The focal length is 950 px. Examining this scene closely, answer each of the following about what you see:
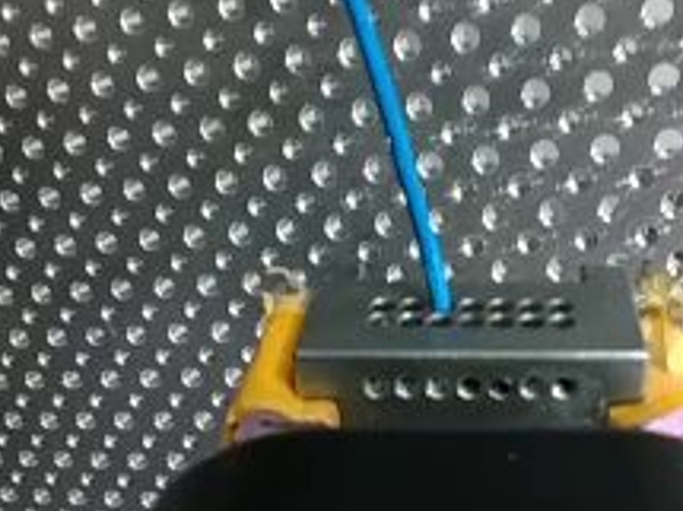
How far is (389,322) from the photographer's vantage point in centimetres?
12.3

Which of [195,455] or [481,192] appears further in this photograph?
[195,455]

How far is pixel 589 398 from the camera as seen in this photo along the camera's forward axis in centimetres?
11.5

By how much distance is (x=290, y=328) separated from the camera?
0.429ft

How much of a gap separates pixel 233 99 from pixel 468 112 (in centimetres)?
8.9

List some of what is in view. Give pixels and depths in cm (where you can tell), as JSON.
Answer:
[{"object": "blue cable", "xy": [382, 71]}, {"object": "grey multi-hole connector", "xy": [465, 338], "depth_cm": 11.7}]

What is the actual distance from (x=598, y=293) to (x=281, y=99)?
0.754 ft

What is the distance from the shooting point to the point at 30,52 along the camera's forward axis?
0.373 m

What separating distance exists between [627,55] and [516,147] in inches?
1.82

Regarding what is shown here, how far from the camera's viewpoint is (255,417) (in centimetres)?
11.8

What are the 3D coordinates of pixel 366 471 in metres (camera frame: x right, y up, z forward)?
(0.002, -0.019, 0.085)

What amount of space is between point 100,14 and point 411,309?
10.38 inches

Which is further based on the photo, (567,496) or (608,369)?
(608,369)

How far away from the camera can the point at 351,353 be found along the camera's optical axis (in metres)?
0.117

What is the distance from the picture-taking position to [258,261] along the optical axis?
0.367 m

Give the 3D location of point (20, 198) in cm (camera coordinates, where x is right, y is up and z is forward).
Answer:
(-12.7, 2.3, 40.3)

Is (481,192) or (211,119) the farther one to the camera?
(211,119)

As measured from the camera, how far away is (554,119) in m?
0.299
